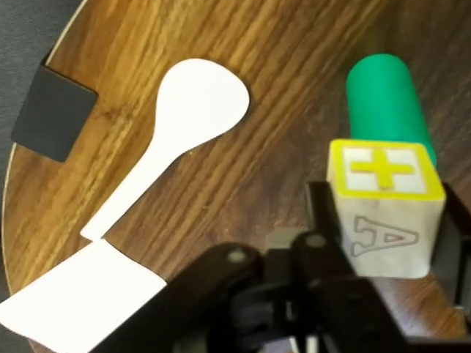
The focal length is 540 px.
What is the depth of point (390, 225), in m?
0.149
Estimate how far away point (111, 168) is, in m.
0.276
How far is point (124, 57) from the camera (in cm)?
23.5
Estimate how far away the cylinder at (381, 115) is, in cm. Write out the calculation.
Physical size ≈ 2.7 cm
Edges: (350, 125), (419, 104)
Size in pixels = √((419 - 350)² + (125 - 104)²) = 72 px
Depth = focal length · physical size / size in pixels = 540 · 2.7 / 72 = 20.2 cm
